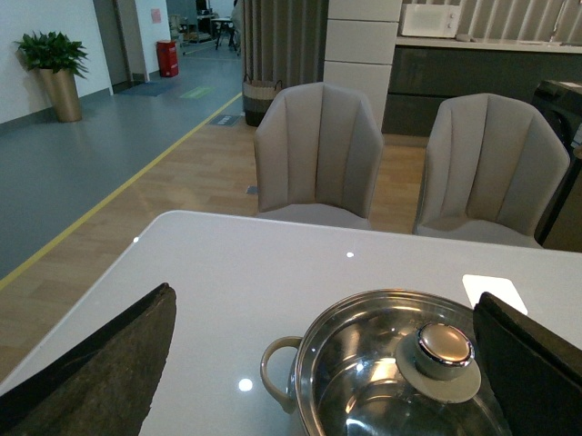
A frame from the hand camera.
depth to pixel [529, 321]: 8.6 centimeters
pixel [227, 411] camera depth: 44.7 centimeters
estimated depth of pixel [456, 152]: 133.1 centimeters
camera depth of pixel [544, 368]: 7.5 centimeters
